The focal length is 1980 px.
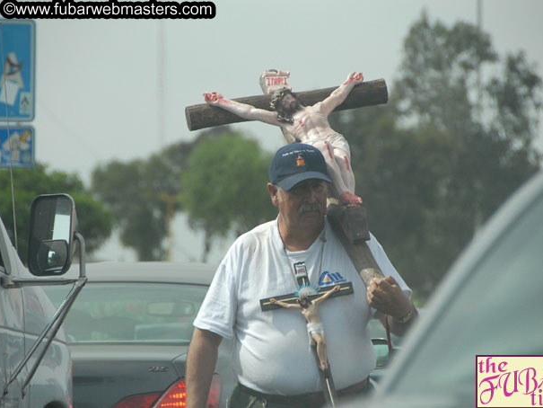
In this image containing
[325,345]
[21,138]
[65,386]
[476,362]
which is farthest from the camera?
[21,138]

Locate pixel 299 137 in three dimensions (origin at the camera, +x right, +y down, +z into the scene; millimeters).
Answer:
(130, -308, 9242)

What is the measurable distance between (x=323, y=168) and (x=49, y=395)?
5.84 feet

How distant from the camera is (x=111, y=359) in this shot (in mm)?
10496

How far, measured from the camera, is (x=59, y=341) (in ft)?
30.1

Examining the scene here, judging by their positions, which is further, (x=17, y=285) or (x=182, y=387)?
(x=182, y=387)

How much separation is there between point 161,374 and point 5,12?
328 cm

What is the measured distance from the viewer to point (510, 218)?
3.38m

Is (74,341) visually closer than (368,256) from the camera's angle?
No

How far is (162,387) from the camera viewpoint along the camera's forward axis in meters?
10.3

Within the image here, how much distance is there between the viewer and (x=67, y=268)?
24.8 feet

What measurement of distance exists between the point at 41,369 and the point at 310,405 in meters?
1.69

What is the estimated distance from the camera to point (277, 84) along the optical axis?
9703 millimetres

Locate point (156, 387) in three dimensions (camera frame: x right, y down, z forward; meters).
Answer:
(-0.60, 0.95, 10.27)

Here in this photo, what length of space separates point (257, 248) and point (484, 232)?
14.3 feet

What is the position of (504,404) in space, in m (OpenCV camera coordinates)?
(0.43, 0.37, 3.68)

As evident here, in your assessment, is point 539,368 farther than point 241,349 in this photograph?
No

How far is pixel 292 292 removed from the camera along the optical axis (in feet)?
24.7

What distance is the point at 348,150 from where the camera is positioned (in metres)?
9.08

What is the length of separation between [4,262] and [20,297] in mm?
248

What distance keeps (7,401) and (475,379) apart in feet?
13.8

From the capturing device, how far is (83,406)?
10.5 m

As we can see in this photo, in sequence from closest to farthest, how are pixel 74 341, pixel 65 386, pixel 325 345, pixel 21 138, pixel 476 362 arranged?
pixel 476 362, pixel 325 345, pixel 65 386, pixel 74 341, pixel 21 138
